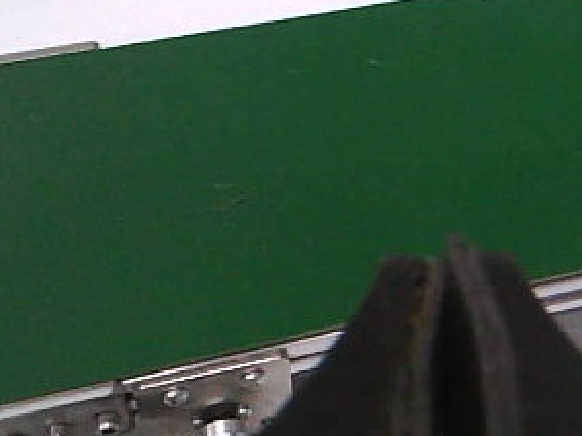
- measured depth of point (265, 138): 39 cm
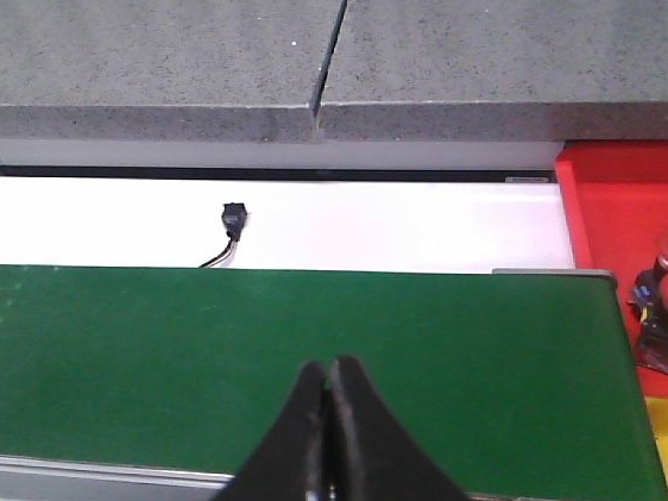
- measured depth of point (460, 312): 38 cm
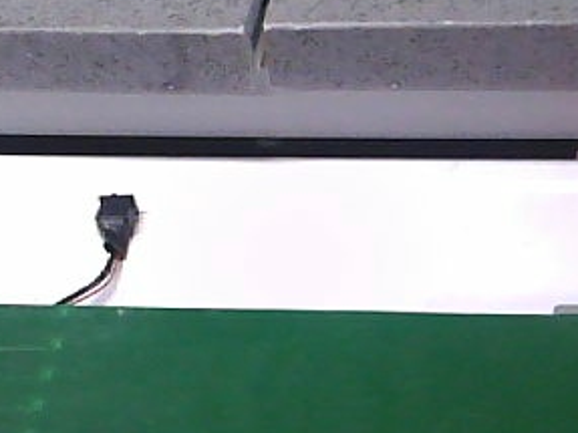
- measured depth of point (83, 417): 38 cm
